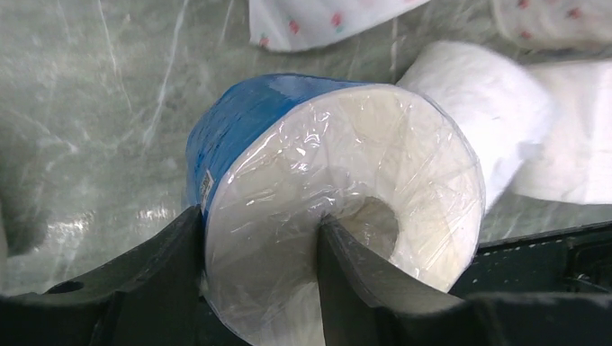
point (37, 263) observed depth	10.0 in
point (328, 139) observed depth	5.1 in
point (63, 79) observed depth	9.4 in
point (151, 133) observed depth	10.4 in
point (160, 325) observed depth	3.3 in
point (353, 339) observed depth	3.1 in
